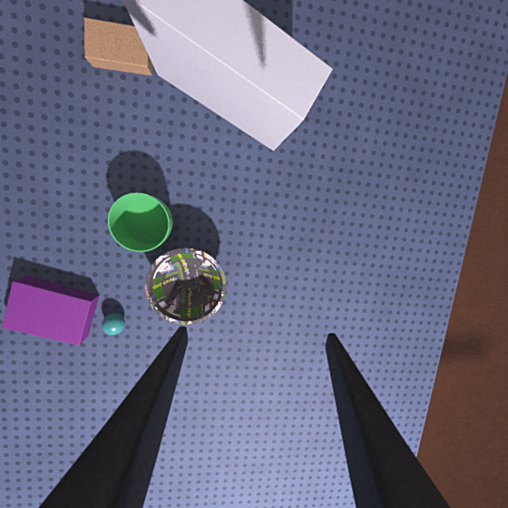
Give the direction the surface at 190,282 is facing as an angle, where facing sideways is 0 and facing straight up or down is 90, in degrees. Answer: about 90°
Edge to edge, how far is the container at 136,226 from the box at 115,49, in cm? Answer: about 14.7 centimeters
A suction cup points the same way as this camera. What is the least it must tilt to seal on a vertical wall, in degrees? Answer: about 78°
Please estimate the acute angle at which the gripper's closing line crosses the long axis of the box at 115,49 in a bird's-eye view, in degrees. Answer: about 3°
